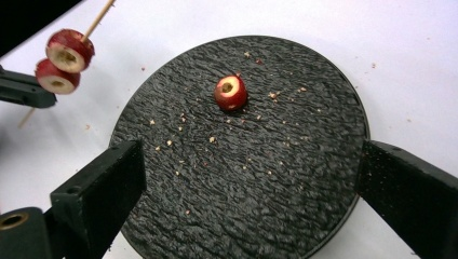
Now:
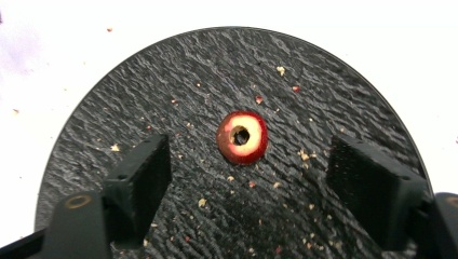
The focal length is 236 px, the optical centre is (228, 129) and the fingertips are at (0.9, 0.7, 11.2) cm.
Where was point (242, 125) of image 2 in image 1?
[227, 82]
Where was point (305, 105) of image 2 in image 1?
[266, 68]
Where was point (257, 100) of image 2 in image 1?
[236, 74]
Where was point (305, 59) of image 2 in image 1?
[259, 44]
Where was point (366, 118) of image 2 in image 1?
[303, 62]
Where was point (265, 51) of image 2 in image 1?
[235, 47]
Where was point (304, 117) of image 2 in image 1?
[267, 75]
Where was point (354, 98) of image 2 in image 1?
[293, 54]
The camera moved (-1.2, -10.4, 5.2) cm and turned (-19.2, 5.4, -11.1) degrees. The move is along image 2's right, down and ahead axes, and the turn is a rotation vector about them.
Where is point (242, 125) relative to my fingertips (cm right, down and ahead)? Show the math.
Same point in image 1: (227, 82)
Lens distortion: small
With the camera's turn undone = (227, 82) rotated by (19.2, -5.4, 11.1) degrees = (222, -11)
Shift in y = -11 - 125 = -136 px
Pixels from centre = -11 - 129 = -140 px
Depth = (focal length * move down - pixels from centre * move ahead) / shift = (236 * (-10.4) - (-140) * 5.2) / (-136) = (-2454.4 - (-728)) / (-136) = -1726.4 / (-136) = 12.7 cm
Right of the camera = (x - centre x) * depth / focal length = (242 - 228) * 12.7 / 236 = 0.8 cm
Down from the camera = (y - centre y) * depth / focal length = (125 - 129) * 12.7 / 236 = -0.2 cm
Offset = (right, down, depth) - fingertips = (0.8, -0.2, 12.7) - (0.9, 0.7, 11.2) = (-0.1, -0.9, 1.5) cm
Would closing now pinch that exact spot? no
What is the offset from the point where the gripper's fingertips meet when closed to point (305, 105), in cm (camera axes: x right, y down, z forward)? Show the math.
Same point in image 1: (266, 68)
Lens distortion: small
With the camera's turn undone = (266, 68) rotated by (19.2, -5.4, 11.1) degrees = (268, -18)
Shift in y = -18 - 105 = -123 px
Pixels from centre = -18 - 129 = -147 px
Depth = (focal length * move down - pixels from centre * move ahead) / shift = (236 * (-10.4) - (-147) * 5.2) / (-123) = (-2454.4 - (-764.4)) / (-123) = -1690 / (-123) = 13.7 cm
Right of the camera = (x - centre x) * depth / focal length = (305 - 228) * 13.7 / 236 = 4.5 cm
Down from the camera = (y - centre y) * depth / focal length = (105 - 129) * 13.7 / 236 = -1.4 cm
Offset = (right, down, depth) - fingertips = (4.5, -1.4, 13.7) - (0.9, 0.7, 11.2) = (3.6, -2.1, 2.5) cm
Would closing now pinch that exact spot? no
